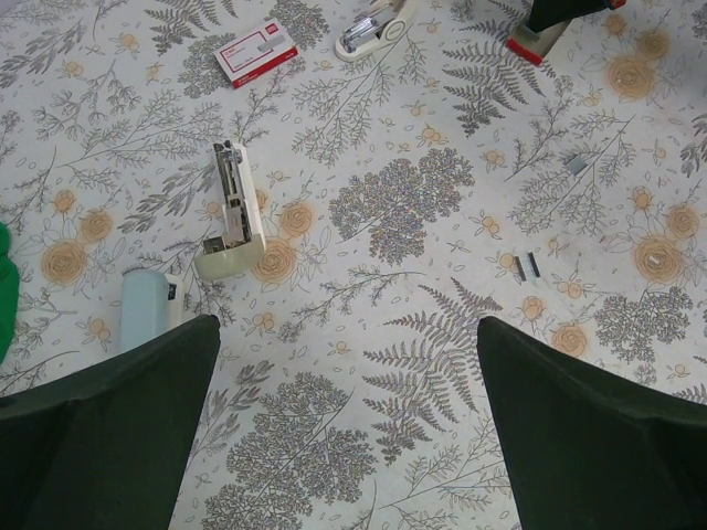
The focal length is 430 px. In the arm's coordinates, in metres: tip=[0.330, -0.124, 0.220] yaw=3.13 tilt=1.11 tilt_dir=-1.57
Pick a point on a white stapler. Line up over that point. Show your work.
White stapler: at (229, 254)
Going straight down, the gripper lands at: (353, 353)
Gap right in the picture: about -0.072 m
Gap up in the picture: about 0.052 m
Picture right, in the arm's axes = (cos(yaw), sin(yaw)) = (cos(3.13), sin(3.13)) = (-1.000, 0.012)
Picture up, in the arm's axes = (-sin(yaw), cos(yaw)) = (-0.012, -1.000)
Move = gap right * picture right + gap up * picture up = -0.072 * (-1.000, 0.012) + 0.052 * (-0.012, -1.000) = (0.071, -0.053) m
New position = tip + move = (0.330, -0.124) + (0.071, -0.053) = (0.401, -0.177) m
Length of the move = sqrt(0.071^2 + (-0.053)^2) = 0.089 m
Lined up already (within 0.02 m)? 0.089 >= 0.02, so no
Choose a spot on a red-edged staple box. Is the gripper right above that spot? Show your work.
Red-edged staple box: at (256, 52)
Going straight down, the gripper lands at: (353, 353)
Gap right in the picture: about -0.089 m
Gap up in the picture: about 0.268 m
Picture right, in the arm's axes = (cos(yaw), sin(yaw)) = (cos(3.13), sin(3.13)) = (-1.000, 0.012)
Picture up, in the arm's axes = (-sin(yaw), cos(yaw)) = (-0.012, -1.000)
Move = gap right * picture right + gap up * picture up = -0.089 * (-1.000, 0.012) + 0.268 * (-0.012, -1.000) = (0.086, -0.269) m
New position = tip + move = (0.330, -0.124) + (0.086, -0.269) = (0.416, -0.393) m
Length of the move = sqrt(0.086^2 + (-0.269)^2) = 0.282 m
Lined up (within 0.02 m)? 0.282 >= 0.02, so no
